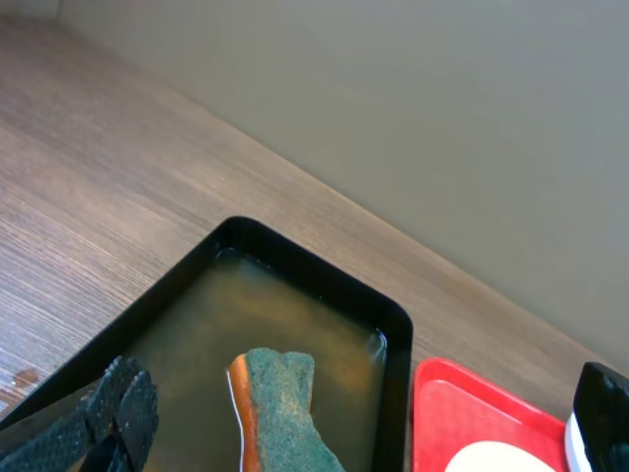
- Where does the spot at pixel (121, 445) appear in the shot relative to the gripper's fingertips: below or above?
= below
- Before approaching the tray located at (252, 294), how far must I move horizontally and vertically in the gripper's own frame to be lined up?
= left 9.6 cm and down 13.0 cm
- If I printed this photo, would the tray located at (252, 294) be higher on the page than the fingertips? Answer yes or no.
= yes
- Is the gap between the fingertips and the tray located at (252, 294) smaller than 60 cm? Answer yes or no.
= yes
